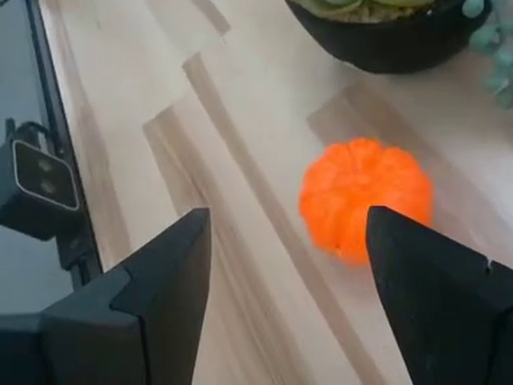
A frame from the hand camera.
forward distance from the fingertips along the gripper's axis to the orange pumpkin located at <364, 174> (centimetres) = 5.8
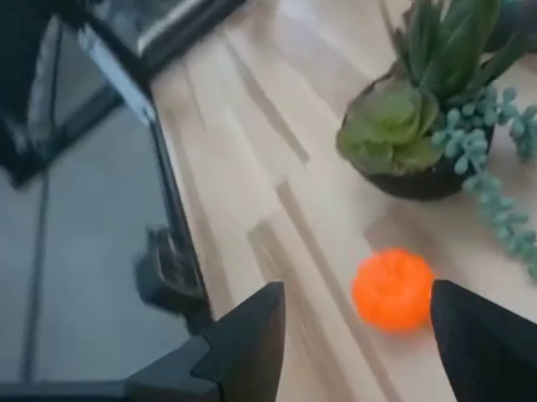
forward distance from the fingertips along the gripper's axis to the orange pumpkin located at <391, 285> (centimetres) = 11.5
